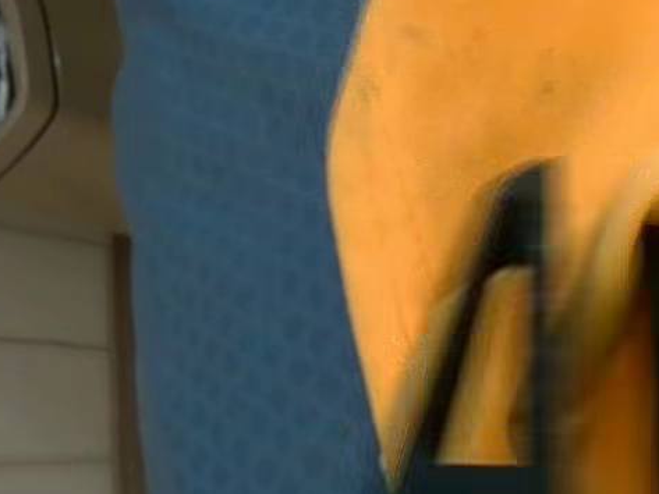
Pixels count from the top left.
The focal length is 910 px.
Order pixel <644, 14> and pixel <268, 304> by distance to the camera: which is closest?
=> pixel <644, 14>
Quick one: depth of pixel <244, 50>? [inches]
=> 7.6 in
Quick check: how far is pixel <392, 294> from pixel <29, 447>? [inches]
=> 34.6 in
